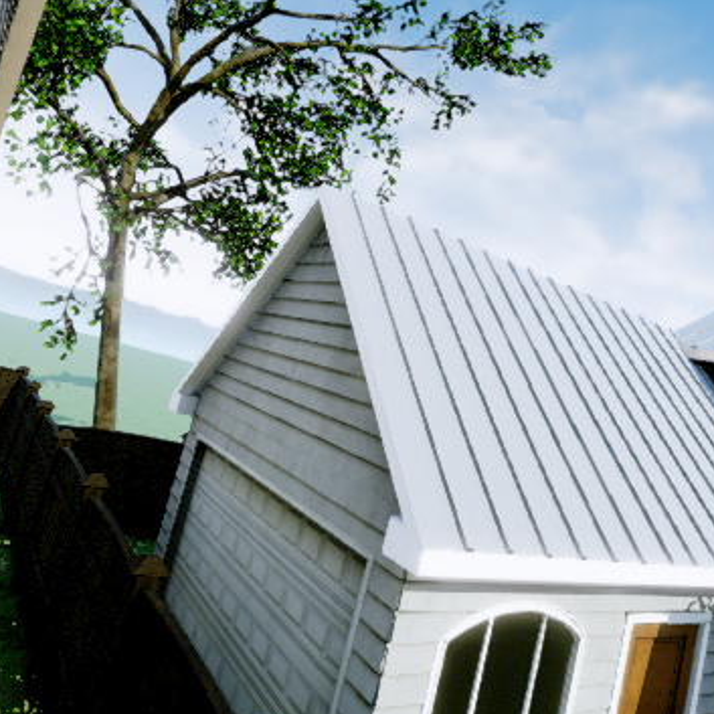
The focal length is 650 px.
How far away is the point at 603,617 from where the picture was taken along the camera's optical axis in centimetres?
697

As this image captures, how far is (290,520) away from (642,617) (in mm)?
4061

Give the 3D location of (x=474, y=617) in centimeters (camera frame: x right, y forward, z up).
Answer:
(109, 601, -229)

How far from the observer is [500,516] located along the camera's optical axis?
564cm

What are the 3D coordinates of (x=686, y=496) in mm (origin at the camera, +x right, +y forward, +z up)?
(4099, 7883, -1692)

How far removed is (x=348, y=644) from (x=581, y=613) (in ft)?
8.21

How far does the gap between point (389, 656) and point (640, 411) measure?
513cm

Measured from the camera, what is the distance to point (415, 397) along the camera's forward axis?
6171mm

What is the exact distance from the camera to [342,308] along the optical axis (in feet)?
24.6

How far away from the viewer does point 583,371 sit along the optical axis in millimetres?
8620

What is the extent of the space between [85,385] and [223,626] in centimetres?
3384

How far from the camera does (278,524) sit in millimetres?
7843

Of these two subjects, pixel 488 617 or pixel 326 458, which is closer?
pixel 488 617

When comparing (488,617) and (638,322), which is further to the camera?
(638,322)

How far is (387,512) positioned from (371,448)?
27.3 inches

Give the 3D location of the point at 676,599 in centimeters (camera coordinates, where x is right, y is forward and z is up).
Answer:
(379, 764, -281)

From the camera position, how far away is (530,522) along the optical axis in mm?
5896

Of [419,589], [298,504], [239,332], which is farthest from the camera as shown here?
[239,332]

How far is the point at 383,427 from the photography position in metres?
5.77

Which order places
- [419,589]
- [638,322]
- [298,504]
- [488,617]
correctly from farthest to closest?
[638,322] > [298,504] > [488,617] > [419,589]

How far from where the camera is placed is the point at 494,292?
8717 mm

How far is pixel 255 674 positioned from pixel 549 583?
10.9ft
